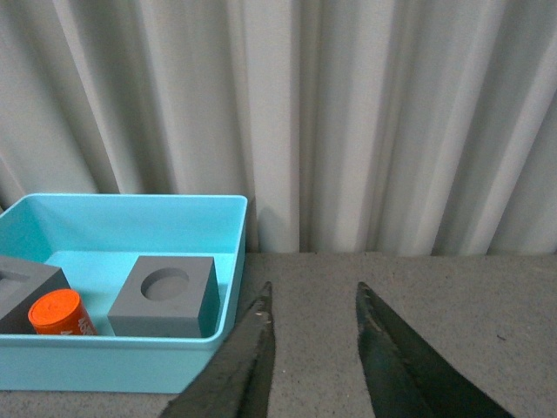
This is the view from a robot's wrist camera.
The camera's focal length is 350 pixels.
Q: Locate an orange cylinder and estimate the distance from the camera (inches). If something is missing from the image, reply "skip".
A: x=58, y=313, 13.2 inches
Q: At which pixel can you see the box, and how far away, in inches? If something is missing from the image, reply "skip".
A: x=114, y=358, 12.1 inches
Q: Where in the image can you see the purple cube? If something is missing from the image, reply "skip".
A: skip
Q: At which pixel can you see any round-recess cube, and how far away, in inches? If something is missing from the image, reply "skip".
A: x=165, y=295, 14.6 inches
